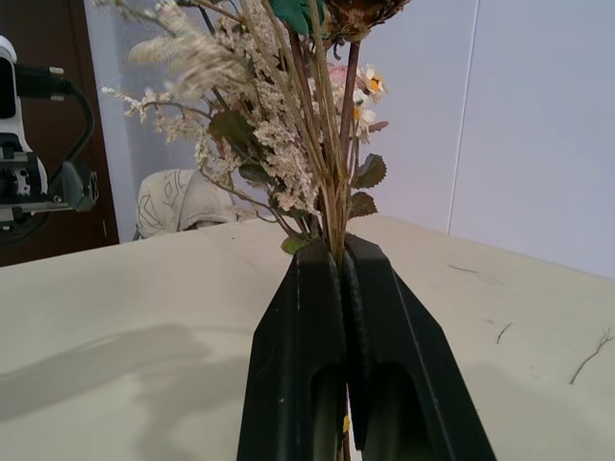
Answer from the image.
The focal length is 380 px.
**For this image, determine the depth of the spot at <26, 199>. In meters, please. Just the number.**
0.238

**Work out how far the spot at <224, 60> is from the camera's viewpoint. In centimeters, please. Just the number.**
13.0

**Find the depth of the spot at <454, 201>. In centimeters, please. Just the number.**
74.5

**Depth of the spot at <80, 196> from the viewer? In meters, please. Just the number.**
0.228

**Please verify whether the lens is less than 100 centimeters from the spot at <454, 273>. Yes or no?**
yes

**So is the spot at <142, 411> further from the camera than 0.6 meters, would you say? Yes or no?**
no

